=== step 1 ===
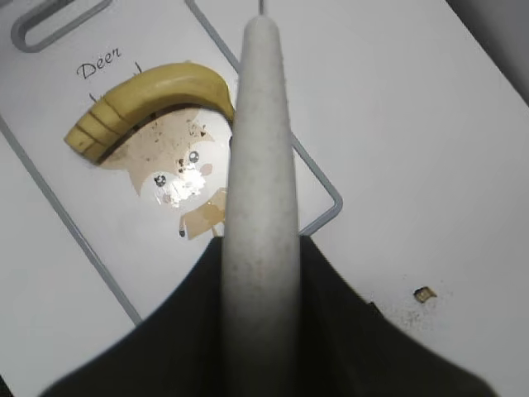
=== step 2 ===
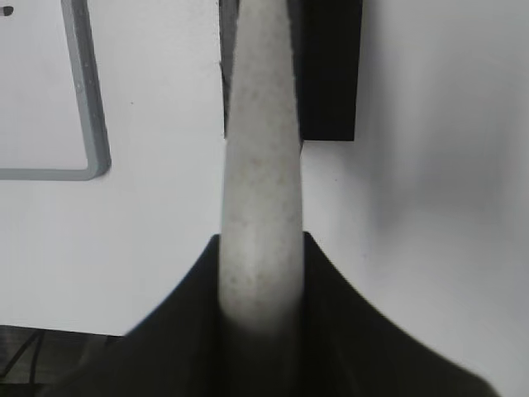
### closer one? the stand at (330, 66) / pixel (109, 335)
That's the stand at (330, 66).

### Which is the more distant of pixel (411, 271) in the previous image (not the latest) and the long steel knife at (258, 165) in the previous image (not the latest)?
The more distant is pixel (411, 271) in the previous image (not the latest).

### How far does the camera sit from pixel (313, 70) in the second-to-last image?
Around 40.5 cm.

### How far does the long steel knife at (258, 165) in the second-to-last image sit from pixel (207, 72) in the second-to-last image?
Roughly 29.8 cm in a straight line.

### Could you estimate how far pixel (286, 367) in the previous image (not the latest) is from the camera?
Roughly 8.6 cm from the viewpoint.

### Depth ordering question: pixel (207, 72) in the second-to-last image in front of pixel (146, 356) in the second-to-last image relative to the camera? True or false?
False

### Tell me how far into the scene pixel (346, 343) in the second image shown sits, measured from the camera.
Estimated at 6.8 cm.

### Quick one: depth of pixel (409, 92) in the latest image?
Close to 23.4 cm.

